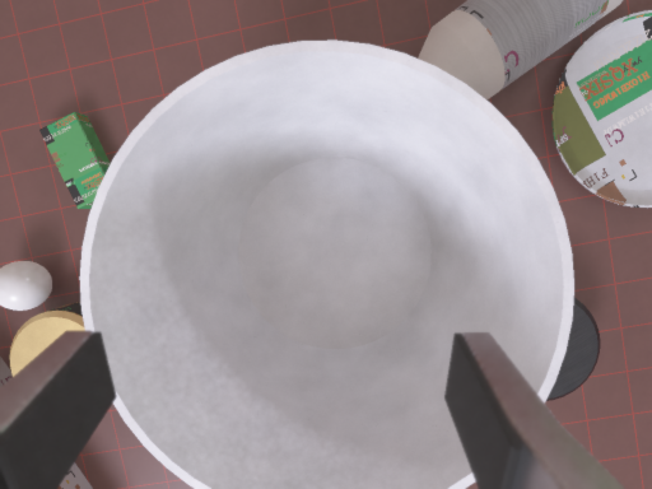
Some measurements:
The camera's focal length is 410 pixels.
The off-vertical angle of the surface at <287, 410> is 8°.
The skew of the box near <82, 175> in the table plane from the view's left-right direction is 66°.
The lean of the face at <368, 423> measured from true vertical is 7°.
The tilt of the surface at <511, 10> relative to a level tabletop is 7°.
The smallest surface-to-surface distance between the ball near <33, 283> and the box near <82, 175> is 6 cm.
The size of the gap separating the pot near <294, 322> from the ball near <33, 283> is 14 cm.
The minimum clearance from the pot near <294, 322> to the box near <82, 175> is 9 cm.
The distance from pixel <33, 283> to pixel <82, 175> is 9 cm.
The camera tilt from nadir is 6°.
